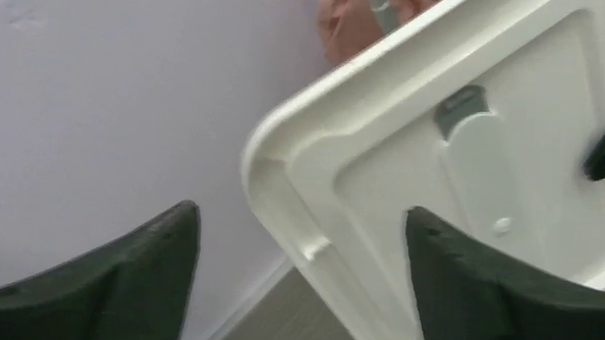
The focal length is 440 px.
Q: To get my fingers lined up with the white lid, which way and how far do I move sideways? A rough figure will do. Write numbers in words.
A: Seven centimetres right.
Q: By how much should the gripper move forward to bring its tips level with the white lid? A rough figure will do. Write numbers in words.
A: Six centimetres.
